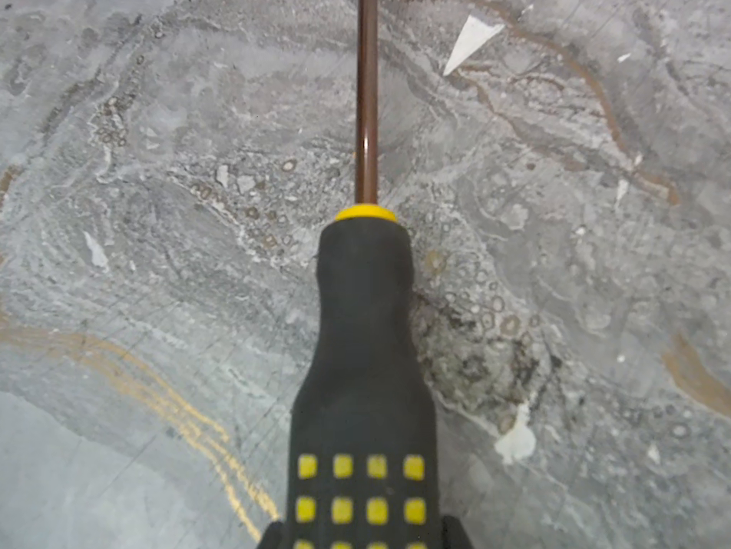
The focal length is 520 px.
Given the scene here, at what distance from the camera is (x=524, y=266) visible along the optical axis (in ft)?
0.38

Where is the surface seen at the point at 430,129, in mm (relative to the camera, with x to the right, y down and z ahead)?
(16, -34, 129)

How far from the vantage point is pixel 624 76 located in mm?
125

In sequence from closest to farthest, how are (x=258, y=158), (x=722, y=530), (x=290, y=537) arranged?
(x=290, y=537) < (x=722, y=530) < (x=258, y=158)

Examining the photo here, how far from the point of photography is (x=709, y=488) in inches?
3.81

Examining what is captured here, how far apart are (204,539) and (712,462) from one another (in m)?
0.10

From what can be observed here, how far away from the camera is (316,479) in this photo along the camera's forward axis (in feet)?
0.24

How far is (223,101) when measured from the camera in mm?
143

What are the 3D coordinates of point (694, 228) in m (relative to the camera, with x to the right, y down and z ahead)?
(0.070, -0.009, 0.111)

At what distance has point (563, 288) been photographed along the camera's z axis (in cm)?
11.2

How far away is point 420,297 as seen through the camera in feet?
0.38

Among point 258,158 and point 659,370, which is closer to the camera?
point 659,370

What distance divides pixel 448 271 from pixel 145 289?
74 mm

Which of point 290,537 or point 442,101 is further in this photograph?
point 442,101

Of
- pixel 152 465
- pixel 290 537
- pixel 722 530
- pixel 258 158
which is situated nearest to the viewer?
pixel 290 537

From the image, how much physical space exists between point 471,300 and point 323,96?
65mm

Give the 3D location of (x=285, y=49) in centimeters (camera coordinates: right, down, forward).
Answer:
(-2.3, -6.0, 14.5)

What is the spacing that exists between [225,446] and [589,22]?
131 millimetres

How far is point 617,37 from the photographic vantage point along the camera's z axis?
12.9 centimetres

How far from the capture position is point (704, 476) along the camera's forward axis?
0.320 ft

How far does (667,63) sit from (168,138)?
130 mm

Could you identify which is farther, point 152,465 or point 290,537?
point 152,465

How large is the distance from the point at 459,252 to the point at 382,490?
0.06 m
